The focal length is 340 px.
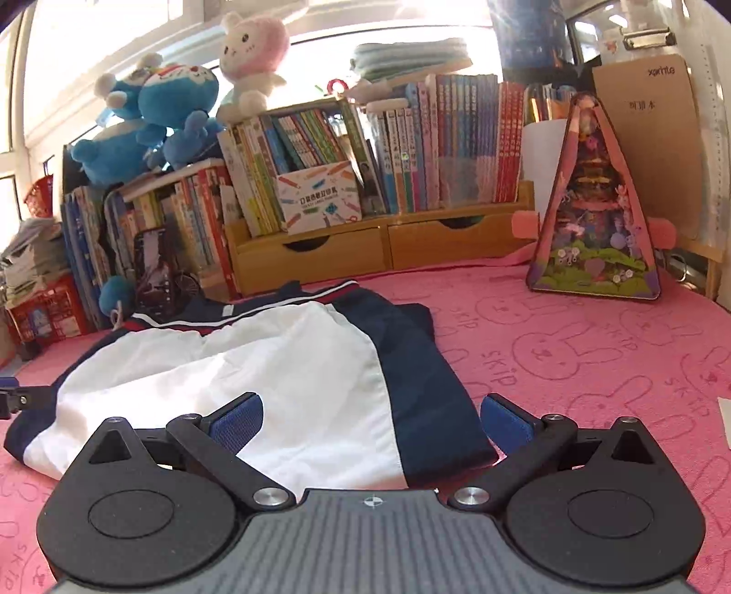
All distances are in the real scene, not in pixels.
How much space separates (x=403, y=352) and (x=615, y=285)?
289mm

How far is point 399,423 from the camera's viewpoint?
199 mm

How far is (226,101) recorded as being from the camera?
0.490m

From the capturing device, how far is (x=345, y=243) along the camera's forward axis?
51.6cm

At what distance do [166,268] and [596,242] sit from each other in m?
0.647

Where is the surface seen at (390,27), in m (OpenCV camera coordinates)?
(0.037, -0.603, 0.531)

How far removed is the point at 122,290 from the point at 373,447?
0.565m

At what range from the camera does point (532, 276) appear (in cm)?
39.3

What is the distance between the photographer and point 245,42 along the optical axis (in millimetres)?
439

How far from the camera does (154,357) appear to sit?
31.5 cm

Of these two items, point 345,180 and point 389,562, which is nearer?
point 389,562

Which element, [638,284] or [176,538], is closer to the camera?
[176,538]

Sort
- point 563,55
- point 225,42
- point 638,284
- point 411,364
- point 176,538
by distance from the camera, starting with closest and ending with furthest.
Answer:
point 176,538, point 411,364, point 638,284, point 563,55, point 225,42

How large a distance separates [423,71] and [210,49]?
467mm

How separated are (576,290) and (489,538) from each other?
40.1cm

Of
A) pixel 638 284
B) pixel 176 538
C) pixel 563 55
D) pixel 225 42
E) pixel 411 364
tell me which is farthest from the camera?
pixel 225 42

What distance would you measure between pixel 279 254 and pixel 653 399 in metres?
0.514

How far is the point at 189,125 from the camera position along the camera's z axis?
450 mm

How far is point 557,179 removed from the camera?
0.322m

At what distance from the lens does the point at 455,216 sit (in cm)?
50.2

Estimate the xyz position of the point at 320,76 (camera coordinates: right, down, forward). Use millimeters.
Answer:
(-97, -436, 514)

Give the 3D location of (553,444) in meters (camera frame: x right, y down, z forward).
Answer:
(0.045, 0.032, 0.072)

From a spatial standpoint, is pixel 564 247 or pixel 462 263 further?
pixel 462 263
